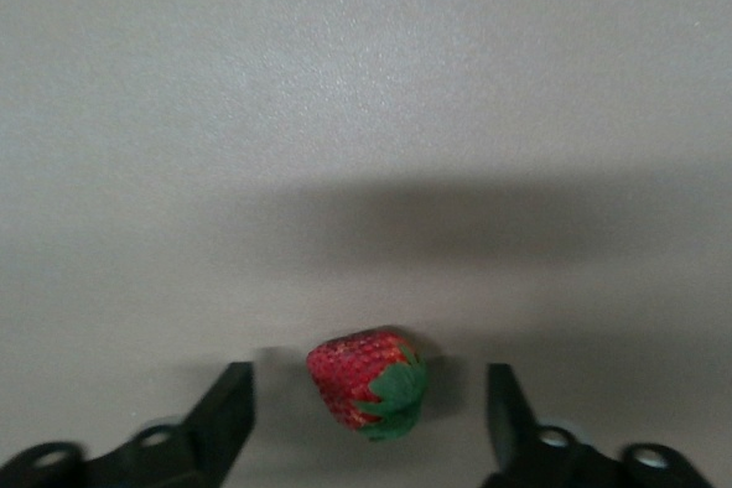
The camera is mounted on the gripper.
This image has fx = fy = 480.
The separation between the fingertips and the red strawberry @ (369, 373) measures 2.5 cm.
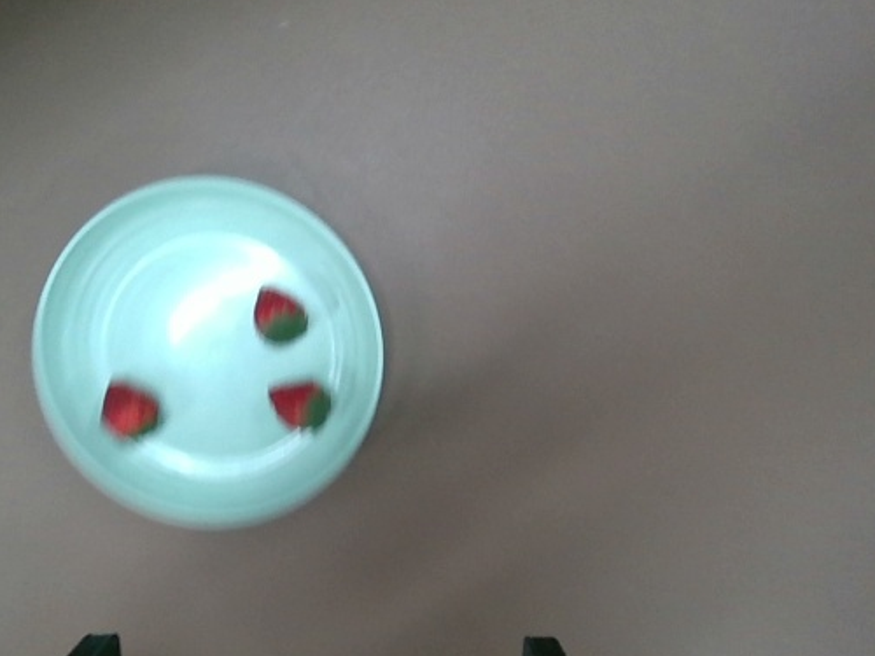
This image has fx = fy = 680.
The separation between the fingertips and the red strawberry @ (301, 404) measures 23.8 cm.
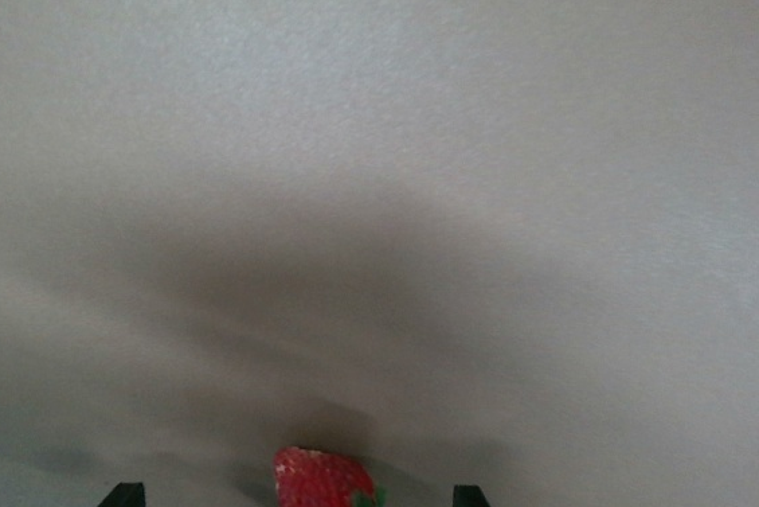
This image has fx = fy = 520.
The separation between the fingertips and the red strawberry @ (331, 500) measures 1.7 cm.
